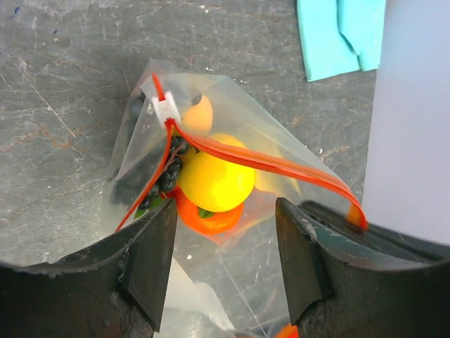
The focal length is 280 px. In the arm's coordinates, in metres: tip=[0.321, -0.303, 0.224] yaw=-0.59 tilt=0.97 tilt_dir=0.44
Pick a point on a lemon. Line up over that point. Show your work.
Lemon: pixel (216, 184)
Where the gripper would land: (118, 172)
Offset right in the image ≈ 0.054 m
Offset up in the image ≈ -0.006 m
Image right, in the arm's axes = (cos(yaw), sin(yaw)) = (cos(-0.59), sin(-0.59)) = (0.831, -0.556)
Image up, in the arm's axes = (-sin(yaw), cos(yaw)) = (0.556, 0.831)
Move = offset right × image right + offset up × image up = 0.054 × (0.831, -0.556) + (-0.006) × (0.556, 0.831) = (0.042, -0.035) m
New position = tip + move = (0.321, -0.303) + (0.042, -0.035) = (0.363, -0.338) m
Length of the move = √(0.042² + (-0.035)²) = 0.055 m
Already lined up (within 0.02 m)? 0.055 ≥ 0.02, so no
